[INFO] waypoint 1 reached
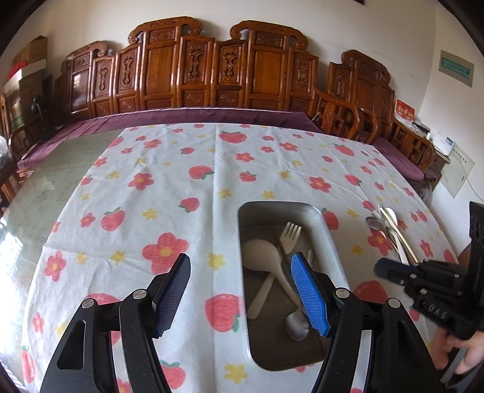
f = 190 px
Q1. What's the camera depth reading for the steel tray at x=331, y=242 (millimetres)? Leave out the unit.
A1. 224

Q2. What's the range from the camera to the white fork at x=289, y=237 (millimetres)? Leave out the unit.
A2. 273

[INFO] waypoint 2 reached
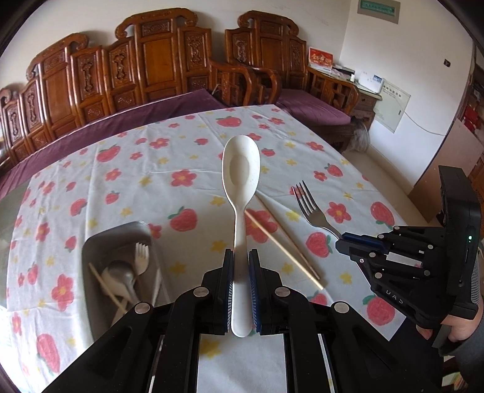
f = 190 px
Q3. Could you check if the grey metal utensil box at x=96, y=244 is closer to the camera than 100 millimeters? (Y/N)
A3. N

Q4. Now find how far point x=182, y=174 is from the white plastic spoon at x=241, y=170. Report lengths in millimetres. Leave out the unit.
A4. 258

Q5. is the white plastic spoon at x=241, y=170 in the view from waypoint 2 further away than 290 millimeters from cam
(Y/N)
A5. N

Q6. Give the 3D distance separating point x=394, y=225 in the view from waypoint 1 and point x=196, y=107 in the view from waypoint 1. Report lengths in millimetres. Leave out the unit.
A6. 1185

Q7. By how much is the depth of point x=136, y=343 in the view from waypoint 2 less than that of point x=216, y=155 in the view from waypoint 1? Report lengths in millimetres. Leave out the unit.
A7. 403

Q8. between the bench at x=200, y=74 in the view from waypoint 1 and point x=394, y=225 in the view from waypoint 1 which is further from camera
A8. bench at x=200, y=74 in the view from waypoint 1

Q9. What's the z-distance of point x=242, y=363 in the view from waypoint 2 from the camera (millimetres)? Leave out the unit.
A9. 176

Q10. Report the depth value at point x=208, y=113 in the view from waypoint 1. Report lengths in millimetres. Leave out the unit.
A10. 999

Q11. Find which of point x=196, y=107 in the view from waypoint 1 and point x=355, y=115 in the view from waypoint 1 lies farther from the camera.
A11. point x=196, y=107 in the view from waypoint 1

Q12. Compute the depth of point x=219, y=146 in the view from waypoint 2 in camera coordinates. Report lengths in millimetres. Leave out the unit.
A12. 480

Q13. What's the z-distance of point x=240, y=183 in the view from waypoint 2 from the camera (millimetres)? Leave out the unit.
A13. 170

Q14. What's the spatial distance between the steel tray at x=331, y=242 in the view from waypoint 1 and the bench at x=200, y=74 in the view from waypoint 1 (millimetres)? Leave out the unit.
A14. 1227

